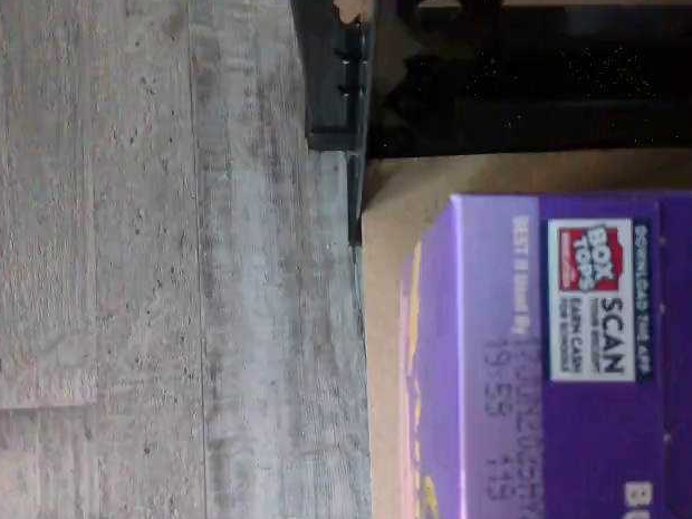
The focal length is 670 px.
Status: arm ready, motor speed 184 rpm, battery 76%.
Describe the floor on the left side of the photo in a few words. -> Grey wood-look planks
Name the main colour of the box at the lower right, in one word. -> Purple
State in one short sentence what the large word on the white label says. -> The large word on the label says SCAN.
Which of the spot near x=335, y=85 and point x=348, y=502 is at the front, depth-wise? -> The spot near x=335, y=85
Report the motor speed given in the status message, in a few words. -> 184 rpm
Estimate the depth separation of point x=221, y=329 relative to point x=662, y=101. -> About 123 mm
